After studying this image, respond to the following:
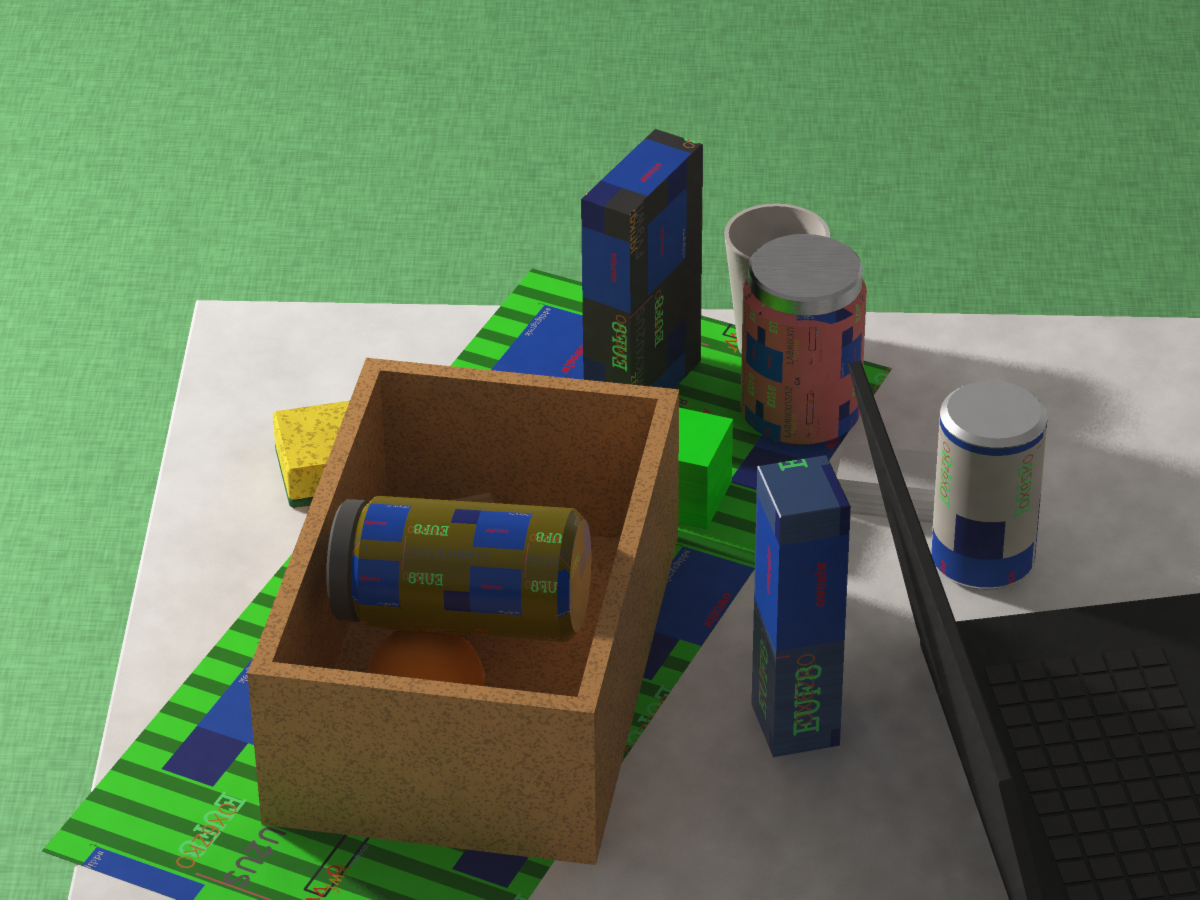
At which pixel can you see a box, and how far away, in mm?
(644, 265), 2353 mm

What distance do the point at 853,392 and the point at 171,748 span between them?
522 millimetres

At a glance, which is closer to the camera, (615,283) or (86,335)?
(615,283)

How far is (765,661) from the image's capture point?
2.16m

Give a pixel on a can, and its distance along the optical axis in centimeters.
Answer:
[988, 484], 223.8 centimeters

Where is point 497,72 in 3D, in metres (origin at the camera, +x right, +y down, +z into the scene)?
(-0.111, -0.410, 3.951)

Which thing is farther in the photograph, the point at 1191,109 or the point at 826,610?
the point at 1191,109

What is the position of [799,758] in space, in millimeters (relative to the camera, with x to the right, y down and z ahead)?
(120, 185, 2178)

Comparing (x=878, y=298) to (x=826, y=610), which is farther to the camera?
(x=878, y=298)

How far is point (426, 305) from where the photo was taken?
2.54 meters

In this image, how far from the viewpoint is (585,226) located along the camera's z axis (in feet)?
7.67

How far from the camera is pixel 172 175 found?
3801mm

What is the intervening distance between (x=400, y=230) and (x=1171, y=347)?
1.37m

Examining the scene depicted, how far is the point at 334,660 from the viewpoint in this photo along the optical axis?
2.24 meters

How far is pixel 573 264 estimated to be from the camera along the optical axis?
12.044 ft

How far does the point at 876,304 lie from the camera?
361.4 cm

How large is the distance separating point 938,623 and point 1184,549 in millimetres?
412

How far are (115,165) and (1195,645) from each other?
185.5 centimetres

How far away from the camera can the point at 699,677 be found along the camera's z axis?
7.332 feet
